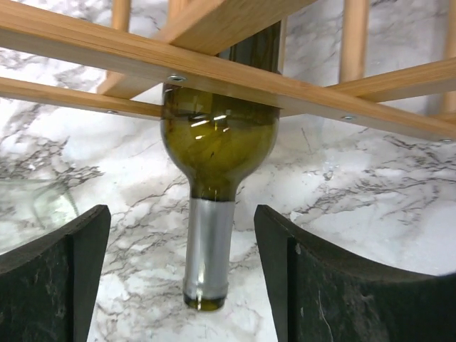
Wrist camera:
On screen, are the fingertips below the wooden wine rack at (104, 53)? Yes.
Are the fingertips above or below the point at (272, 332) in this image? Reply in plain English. In the image, the fingertips are above the point at (272, 332).
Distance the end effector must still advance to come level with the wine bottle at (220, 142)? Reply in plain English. 4 cm along the approach axis.
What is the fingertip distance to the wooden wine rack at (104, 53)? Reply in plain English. I estimate 8 cm.
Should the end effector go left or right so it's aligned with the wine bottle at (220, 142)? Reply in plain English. right
